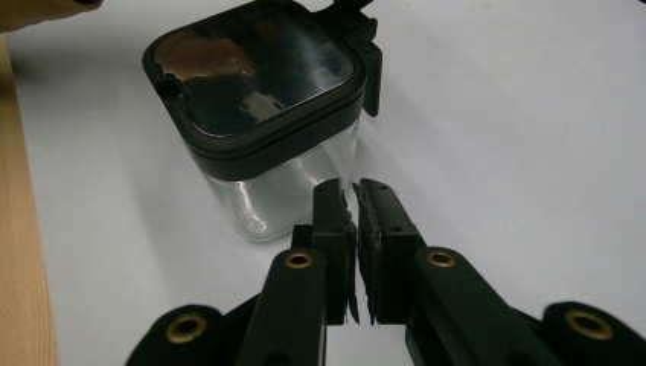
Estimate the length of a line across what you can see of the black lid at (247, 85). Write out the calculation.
True size ≈ 7.2 cm
Edges: (175, 122), (344, 38)
Apparent size = √((344 - 175)² + (122 - 38)²) = 189 px
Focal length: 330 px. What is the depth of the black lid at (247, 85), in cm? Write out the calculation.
Distance from the camera = focal length × true size / apparent size = 330 × 7.2 / 189 = 12.6 cm
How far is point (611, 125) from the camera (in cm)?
22.3
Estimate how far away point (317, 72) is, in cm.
12.1
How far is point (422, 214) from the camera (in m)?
0.189
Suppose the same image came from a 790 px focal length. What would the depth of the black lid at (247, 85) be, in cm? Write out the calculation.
Distance from the camera = focal length × true size / apparent size = 790 × 7.2 / 189 = 30.1 cm
